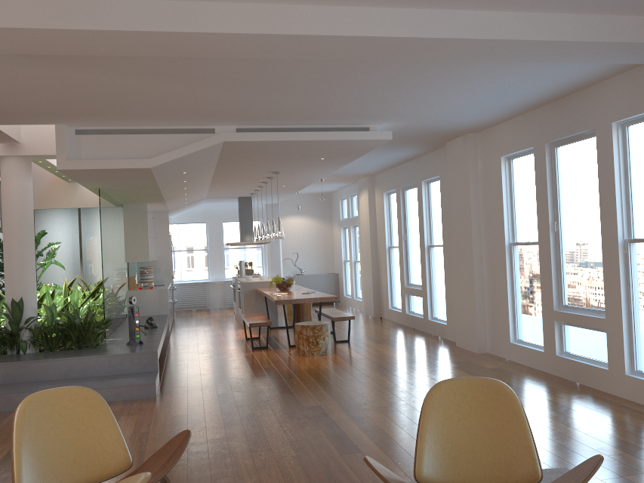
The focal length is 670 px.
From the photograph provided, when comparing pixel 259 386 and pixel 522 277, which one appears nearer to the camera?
pixel 259 386

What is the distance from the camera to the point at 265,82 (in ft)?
17.2

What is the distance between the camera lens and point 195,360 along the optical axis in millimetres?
8755

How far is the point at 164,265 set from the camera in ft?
45.5

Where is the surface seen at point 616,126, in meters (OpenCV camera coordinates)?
(2.49, -0.97, 5.60)

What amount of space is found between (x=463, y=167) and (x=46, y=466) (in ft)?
20.7

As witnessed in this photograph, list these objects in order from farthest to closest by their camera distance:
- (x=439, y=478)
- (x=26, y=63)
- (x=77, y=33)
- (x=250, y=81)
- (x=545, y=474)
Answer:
(x=250, y=81) > (x=26, y=63) > (x=545, y=474) > (x=77, y=33) > (x=439, y=478)

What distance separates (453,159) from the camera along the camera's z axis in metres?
8.66

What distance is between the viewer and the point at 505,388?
10.3 ft

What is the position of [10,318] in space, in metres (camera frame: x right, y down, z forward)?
(-3.45, 0.86, 7.51)

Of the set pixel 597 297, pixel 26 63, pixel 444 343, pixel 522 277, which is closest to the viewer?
pixel 26 63

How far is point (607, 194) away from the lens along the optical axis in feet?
18.7

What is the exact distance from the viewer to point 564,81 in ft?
18.5

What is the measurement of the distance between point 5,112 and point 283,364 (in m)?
4.11

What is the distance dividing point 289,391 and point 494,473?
149 inches

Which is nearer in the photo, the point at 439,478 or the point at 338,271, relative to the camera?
the point at 439,478

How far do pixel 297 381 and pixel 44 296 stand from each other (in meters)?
3.59

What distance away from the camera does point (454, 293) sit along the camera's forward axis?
29.0ft

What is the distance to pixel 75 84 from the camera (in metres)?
5.06

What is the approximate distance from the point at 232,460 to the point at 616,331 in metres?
3.39

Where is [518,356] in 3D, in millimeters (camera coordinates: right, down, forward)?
(2187, 1282, 7423)

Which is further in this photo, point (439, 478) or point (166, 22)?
point (166, 22)

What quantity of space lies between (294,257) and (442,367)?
9.38m
